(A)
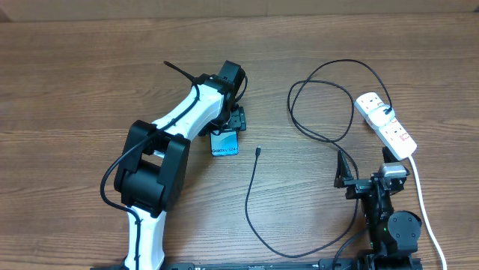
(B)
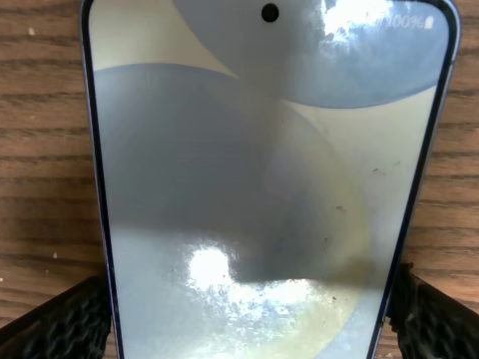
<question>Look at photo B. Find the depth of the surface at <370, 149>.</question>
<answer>7.1 cm.</answer>
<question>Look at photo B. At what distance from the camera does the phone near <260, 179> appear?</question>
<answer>7.5 cm.</answer>
